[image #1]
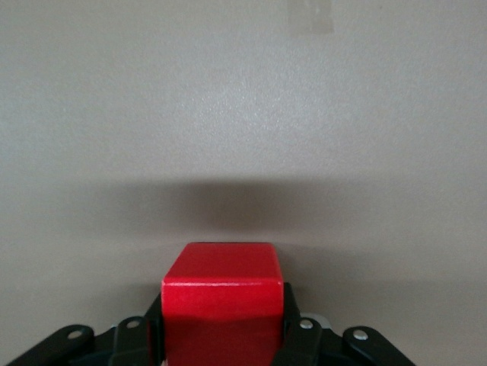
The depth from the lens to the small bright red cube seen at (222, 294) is 118 mm.
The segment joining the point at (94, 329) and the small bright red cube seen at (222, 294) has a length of 106 mm.
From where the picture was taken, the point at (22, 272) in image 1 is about 170 mm away.
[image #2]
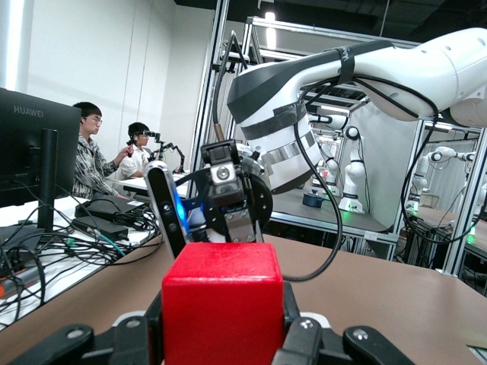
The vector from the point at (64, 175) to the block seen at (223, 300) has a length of 1133 mm.
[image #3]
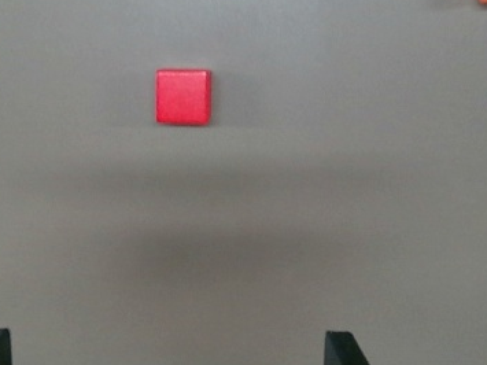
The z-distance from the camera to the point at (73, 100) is 535 mm.
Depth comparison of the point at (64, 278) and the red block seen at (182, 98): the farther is the point at (64, 278).
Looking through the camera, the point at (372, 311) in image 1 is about 170 mm away.
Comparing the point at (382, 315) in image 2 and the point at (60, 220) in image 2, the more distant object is the point at (60, 220) in image 2.
